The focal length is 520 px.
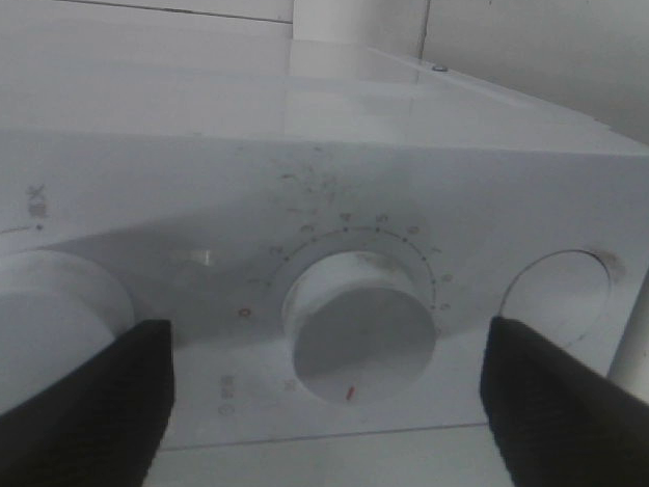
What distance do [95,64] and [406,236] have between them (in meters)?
0.126

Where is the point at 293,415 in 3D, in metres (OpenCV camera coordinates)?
(-0.009, 0.050, 0.154)

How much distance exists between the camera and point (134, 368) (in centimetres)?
9.9

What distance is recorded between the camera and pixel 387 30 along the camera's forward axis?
0.425 m

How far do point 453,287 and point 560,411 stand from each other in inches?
2.24

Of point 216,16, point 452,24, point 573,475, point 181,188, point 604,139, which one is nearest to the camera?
point 573,475

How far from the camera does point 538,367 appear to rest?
0.313 ft

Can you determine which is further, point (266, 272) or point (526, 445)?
point (266, 272)

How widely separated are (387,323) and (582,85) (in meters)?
0.147

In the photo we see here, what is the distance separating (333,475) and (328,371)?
5.9cm

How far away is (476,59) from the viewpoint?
290 mm

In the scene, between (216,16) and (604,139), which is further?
(216,16)

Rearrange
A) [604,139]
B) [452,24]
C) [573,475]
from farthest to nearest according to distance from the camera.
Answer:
1. [452,24]
2. [604,139]
3. [573,475]

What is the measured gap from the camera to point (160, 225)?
120 mm

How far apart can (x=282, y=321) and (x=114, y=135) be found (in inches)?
2.42

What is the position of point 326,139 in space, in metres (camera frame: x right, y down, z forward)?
(0.000, -0.024, 0.120)

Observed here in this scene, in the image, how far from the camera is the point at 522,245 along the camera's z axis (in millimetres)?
142

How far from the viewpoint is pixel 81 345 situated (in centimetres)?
11.2

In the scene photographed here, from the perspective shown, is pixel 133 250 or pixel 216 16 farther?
pixel 216 16

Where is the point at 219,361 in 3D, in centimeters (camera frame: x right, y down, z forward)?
(-2.8, 3.2, 14.0)

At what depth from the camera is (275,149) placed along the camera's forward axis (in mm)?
117

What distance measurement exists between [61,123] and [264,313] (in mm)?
65

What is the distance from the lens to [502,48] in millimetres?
265
